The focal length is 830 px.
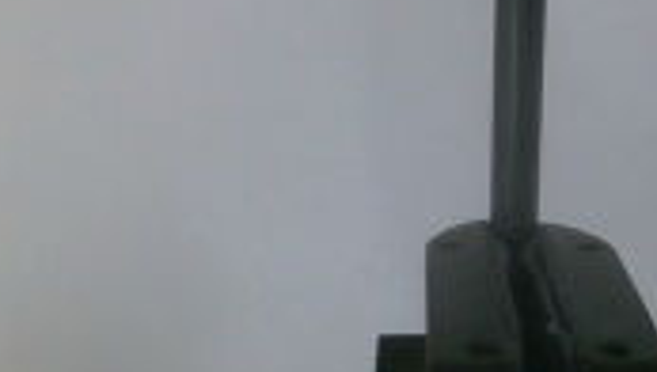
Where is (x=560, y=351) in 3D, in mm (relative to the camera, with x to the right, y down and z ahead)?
(23, 16, 79)

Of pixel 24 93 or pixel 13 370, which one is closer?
pixel 13 370

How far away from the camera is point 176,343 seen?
19.5cm

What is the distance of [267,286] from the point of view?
0.19m

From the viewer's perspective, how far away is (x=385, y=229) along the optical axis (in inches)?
7.37

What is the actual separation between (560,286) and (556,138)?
0.10 meters

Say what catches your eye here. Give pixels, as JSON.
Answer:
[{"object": "rod", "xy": [518, 17]}]

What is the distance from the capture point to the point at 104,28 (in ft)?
0.78

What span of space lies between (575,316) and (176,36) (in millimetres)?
167

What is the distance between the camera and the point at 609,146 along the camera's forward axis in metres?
0.18

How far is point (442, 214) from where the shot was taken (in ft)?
0.60

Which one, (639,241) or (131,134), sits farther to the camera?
(131,134)

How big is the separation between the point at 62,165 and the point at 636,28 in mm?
147

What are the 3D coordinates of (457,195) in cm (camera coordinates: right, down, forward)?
(2.9, 0.2, 18.4)

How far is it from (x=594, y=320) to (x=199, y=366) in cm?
12.7

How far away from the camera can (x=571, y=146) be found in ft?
0.59

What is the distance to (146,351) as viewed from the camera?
0.20 m

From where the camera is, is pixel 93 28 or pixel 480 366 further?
pixel 93 28
